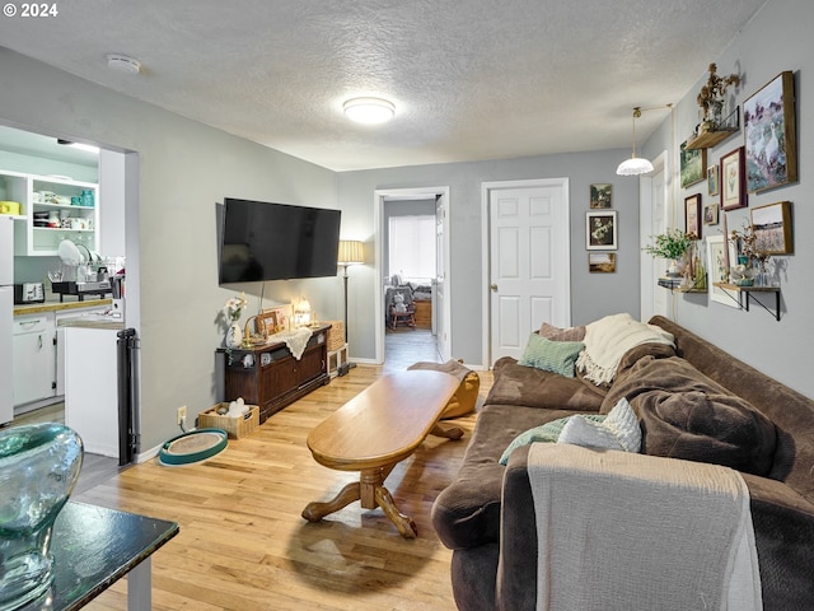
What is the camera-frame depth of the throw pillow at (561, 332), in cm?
366.6
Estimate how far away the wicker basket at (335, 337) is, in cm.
518.0
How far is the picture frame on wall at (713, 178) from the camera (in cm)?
256.8
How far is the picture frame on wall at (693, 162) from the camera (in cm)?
290.4
